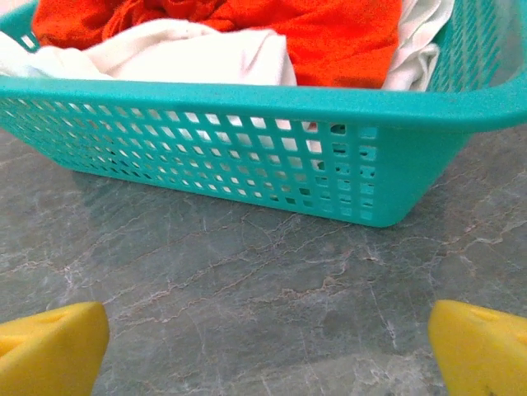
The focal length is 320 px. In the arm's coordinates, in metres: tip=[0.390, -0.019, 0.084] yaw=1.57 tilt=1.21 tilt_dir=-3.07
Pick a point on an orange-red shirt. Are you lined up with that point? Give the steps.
Orange-red shirt: at (321, 34)
Spot straight below the gripper: (298, 378)
Gap right in the picture ~ 0.041 m
Gap up in the picture ~ 0.229 m
Picture right, in the arm's axes = (cos(yaw), sin(yaw)) = (cos(1.57), sin(1.57)) = (0.001, 1.000)
Picture up, in the arm's axes = (-sin(yaw), cos(yaw)) = (-1.000, 0.001)
Move = gap right * picture right + gap up * picture up = 0.041 * (0.001, 1.000) + 0.229 * (-1.000, 0.001) = (-0.229, 0.041) m
Goal = tip + move = (0.390, -0.019) + (-0.229, 0.041) = (0.161, 0.022) m
Distance to move = sqrt((-0.229)**2 + 0.041**2) = 0.233 m
Lined up (within 0.02 m)? 0.233 >= 0.02, so no
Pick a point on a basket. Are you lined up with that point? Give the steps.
Basket: at (248, 92)
Spot straight below the gripper: (298, 378)
Gap right in the picture ~ 0.001 m
Gap up in the picture ~ 0.061 m
Picture right, in the arm's axes = (cos(yaw), sin(yaw)) = (cos(1.57), sin(1.57)) = (0.001, 1.000)
Picture up, in the arm's axes = (-sin(yaw), cos(yaw)) = (-1.000, 0.001)
Move = gap right * picture right + gap up * picture up = 0.001 * (0.001, 1.000) + 0.061 * (-1.000, 0.001) = (-0.061, 0.001) m
Goal = tip + move = (0.390, -0.019) + (-0.061, 0.001) = (0.329, -0.018) m
Distance to move = sqrt((-0.061)**2 + 0.001**2) = 0.061 m
Lined up (within 0.02 m)? 0.061 >= 0.02, so no
